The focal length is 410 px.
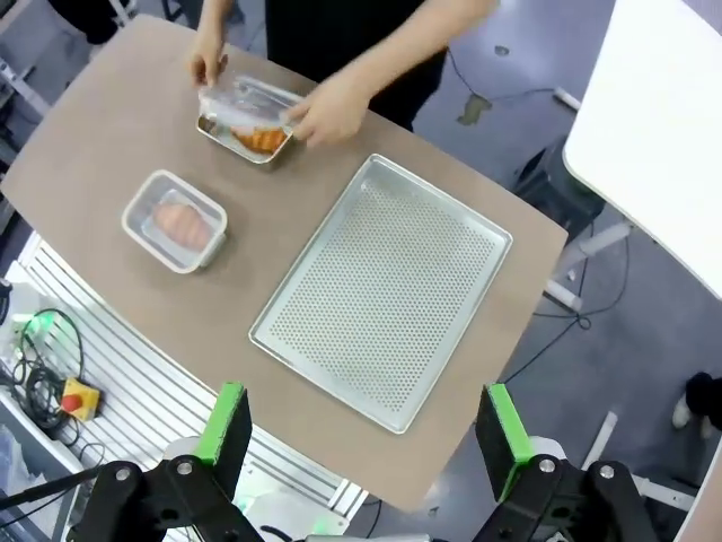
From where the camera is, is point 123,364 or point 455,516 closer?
point 123,364

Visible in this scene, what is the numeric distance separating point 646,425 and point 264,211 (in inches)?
75.02

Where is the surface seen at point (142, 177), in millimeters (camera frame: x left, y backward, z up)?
(445, -728, 205)

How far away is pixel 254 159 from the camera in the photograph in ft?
2.263

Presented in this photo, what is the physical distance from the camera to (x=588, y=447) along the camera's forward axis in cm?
149.0

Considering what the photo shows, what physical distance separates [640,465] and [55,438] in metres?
2.259

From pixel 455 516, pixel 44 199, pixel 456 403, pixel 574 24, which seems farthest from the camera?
pixel 574 24

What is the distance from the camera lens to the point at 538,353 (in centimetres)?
155.9

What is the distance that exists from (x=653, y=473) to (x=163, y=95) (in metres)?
2.417

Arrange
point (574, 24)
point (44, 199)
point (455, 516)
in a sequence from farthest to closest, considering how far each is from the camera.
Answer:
point (574, 24)
point (455, 516)
point (44, 199)

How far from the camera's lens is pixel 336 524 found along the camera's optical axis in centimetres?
72.8

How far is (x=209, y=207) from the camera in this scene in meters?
0.705

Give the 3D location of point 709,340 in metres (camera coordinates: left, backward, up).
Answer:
(-1.864, -1.595, -0.330)

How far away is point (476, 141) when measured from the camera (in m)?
1.757

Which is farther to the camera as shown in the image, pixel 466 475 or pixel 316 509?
pixel 466 475

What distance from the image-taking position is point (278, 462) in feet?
2.490

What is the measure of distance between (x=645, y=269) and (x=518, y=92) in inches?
43.04

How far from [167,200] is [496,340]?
66.4cm

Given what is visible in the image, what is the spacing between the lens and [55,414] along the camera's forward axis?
2.410 ft

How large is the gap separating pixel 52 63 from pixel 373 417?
112.64 inches

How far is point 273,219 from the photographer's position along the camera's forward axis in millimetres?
716

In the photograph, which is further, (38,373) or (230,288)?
(38,373)

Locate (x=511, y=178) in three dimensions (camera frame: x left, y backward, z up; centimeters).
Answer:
(-67.8, -172.6, 45.2)
